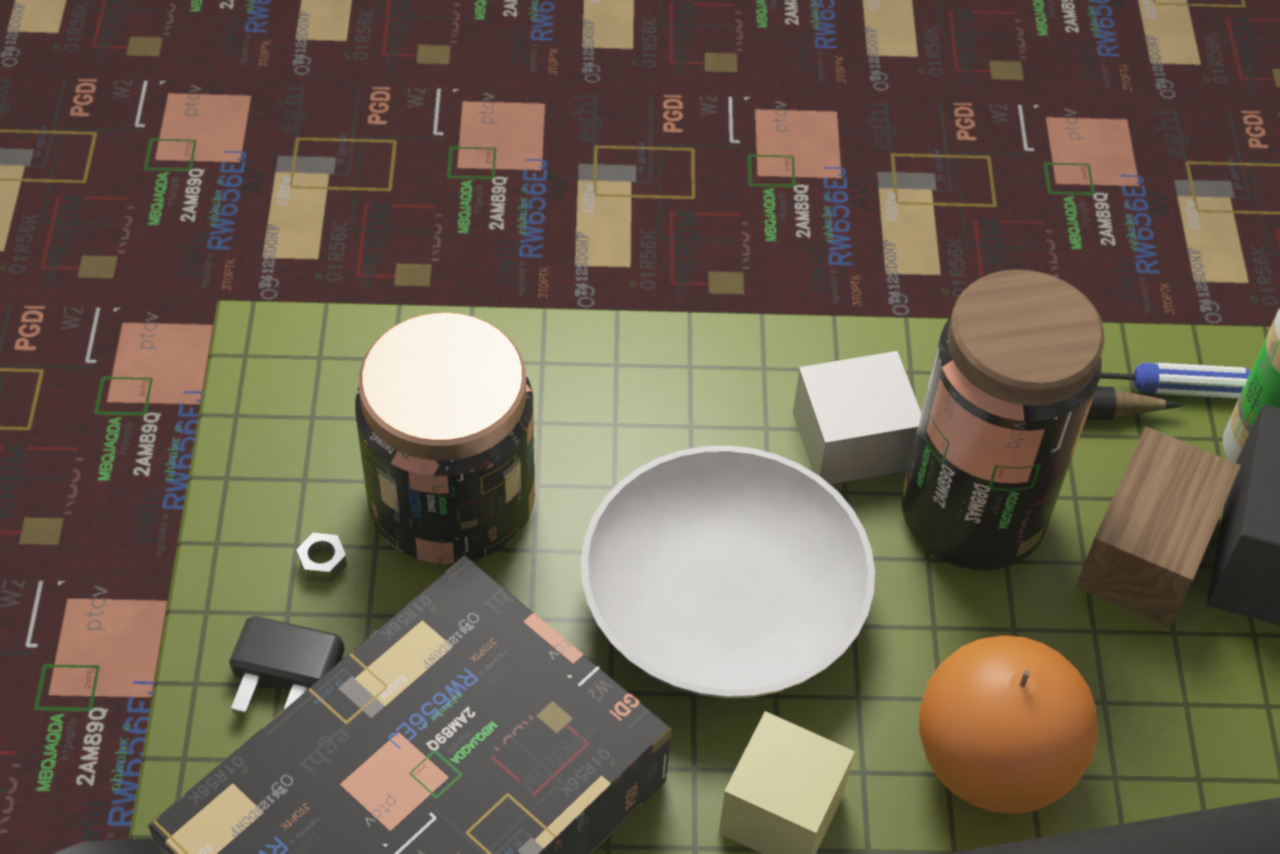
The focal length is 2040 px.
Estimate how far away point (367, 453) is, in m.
0.887
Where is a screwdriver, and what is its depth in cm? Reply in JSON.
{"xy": [1186, 379], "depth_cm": 99.2}
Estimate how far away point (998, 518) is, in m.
0.899
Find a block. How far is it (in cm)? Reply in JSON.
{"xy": [1157, 526], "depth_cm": 90.8}
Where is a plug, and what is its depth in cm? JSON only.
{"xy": [281, 658], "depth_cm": 88.5}
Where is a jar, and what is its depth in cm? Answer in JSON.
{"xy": [446, 437], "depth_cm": 85.7}
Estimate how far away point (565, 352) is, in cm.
100.8
